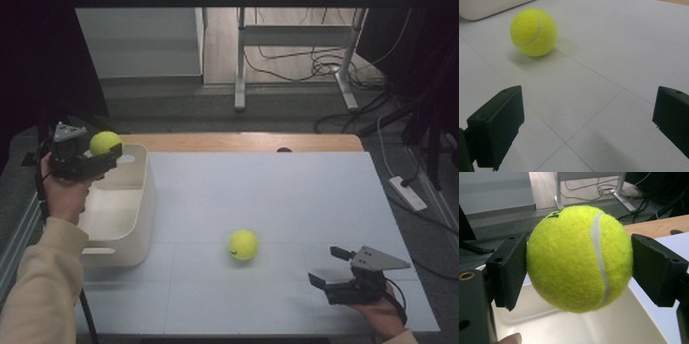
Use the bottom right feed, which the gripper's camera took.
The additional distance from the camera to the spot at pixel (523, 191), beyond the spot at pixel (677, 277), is 154.3 cm.
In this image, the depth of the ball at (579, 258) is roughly 6.6 cm.
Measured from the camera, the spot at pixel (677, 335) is 27.9 cm away.
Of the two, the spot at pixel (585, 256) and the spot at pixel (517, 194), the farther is the spot at pixel (517, 194).
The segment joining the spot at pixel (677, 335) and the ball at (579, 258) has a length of 31.2 cm.
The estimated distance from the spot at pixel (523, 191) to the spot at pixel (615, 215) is 102.3 cm.
